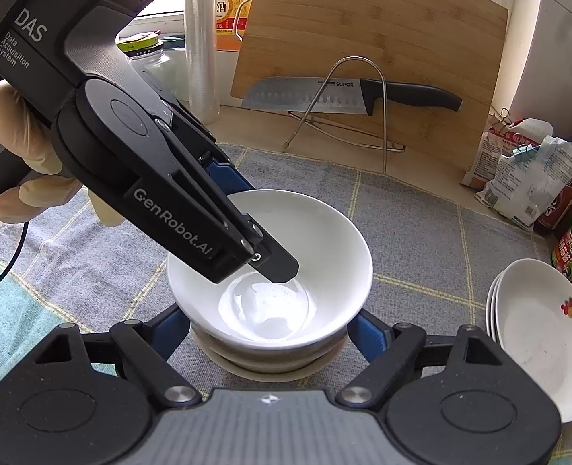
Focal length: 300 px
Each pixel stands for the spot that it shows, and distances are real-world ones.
- line length the spot at (x=316, y=106) to the spot at (x=464, y=50): 22.2 centimeters
- the spot at (x=264, y=289) distance from viewpoint: 17.3 centimeters
- camera depth of the spot at (x=464, y=50): 28.0 centimeters
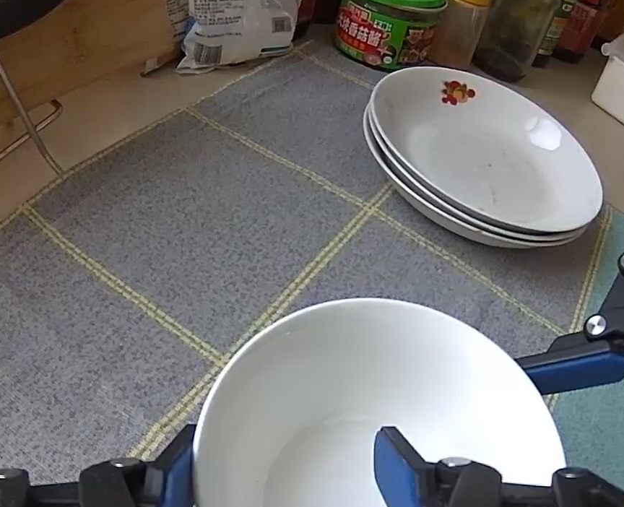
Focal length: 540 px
- line length the spot at (x=430, y=218) to the spot at (x=449, y=271): 3.6 centimeters
- the spot at (x=58, y=331) distance from viewpoint: 25.0 centimeters
- camera depth of the spot at (x=430, y=218): 34.2 centimeters
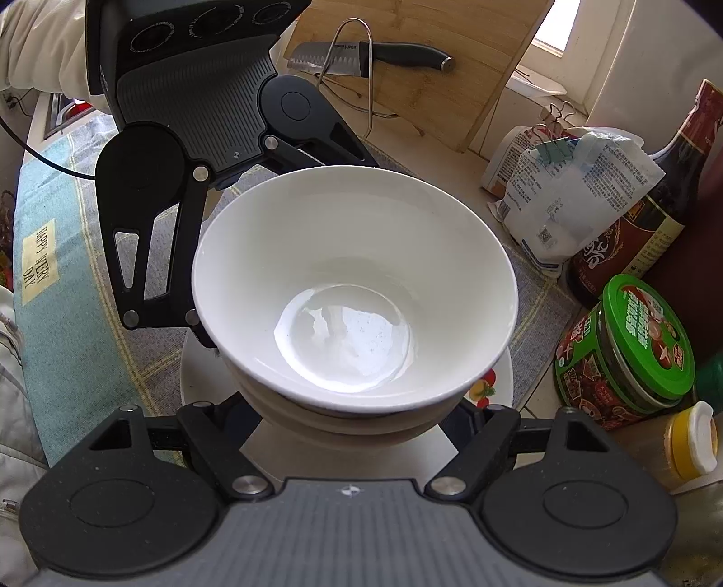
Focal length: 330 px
- line length the spot at (x=609, y=313) to the spot at (x=240, y=38): 25.3 centimeters
- the spot at (x=240, y=38) distance from viewpoint: 10.7 centimeters
- camera depth of the spot at (x=351, y=364): 12.8 centimeters
